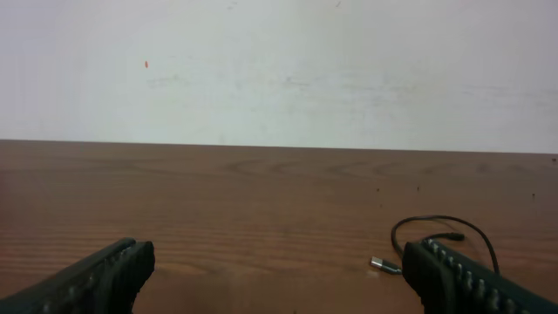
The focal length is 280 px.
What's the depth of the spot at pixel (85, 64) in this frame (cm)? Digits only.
52.9
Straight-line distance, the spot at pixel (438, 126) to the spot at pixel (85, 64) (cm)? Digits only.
74.6
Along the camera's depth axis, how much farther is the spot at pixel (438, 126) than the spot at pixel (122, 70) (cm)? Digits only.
10.2
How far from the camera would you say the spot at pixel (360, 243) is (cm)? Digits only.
37.4
